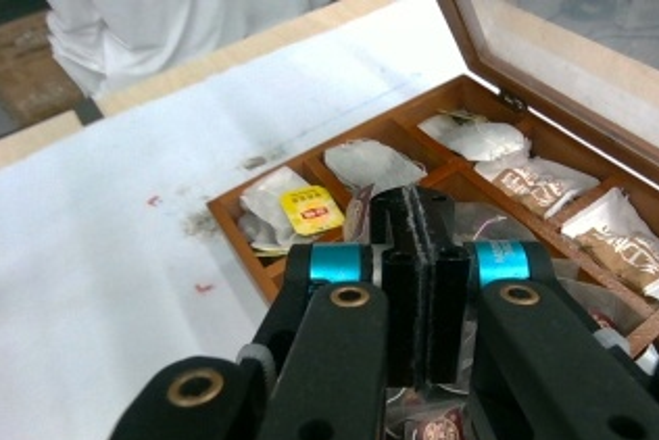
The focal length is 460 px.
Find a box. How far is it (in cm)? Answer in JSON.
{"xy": [26, 80], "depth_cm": 143.7}
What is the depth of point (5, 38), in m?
1.498
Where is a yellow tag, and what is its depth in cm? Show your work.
Position in the image: (311, 209)
Edge pixels: (288, 217), (333, 202)
Apparent span = √((333 − 288)² + (217 − 202)²) = 47 px
Real span ≈ 2.6 cm
Distance = focal length × real span / apparent span = 460 × 2.6 / 47 = 25.4 cm
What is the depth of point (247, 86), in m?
0.417
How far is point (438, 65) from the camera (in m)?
0.414
